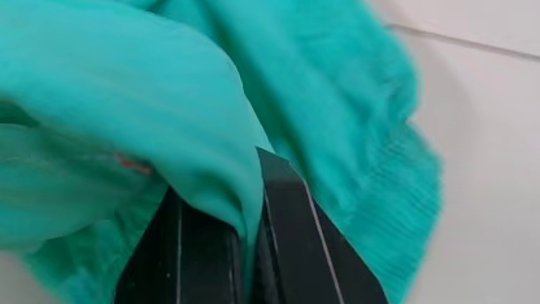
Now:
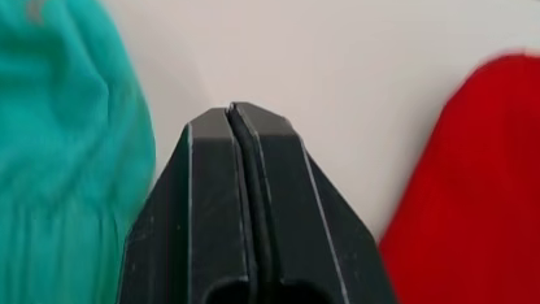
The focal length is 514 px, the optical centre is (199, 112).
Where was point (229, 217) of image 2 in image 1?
on the gripper
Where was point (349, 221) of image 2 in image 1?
on the gripper
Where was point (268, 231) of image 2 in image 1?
on the gripper
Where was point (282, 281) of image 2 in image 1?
on the gripper
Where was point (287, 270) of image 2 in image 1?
on the gripper
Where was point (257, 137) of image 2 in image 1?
on the gripper
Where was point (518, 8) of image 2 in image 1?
out of view
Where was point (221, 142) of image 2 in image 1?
on the gripper
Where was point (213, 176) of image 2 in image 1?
on the gripper
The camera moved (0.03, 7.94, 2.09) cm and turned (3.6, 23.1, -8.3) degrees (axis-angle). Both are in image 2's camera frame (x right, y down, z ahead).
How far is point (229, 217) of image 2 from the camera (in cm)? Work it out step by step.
In image 1: it moves with the camera, so can't triangulate
Estimated depth ≈ 6.2 cm
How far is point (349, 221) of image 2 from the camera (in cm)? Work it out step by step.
In image 1: it moves with the camera, so can't triangulate
Estimated depth ≈ 6.4 cm
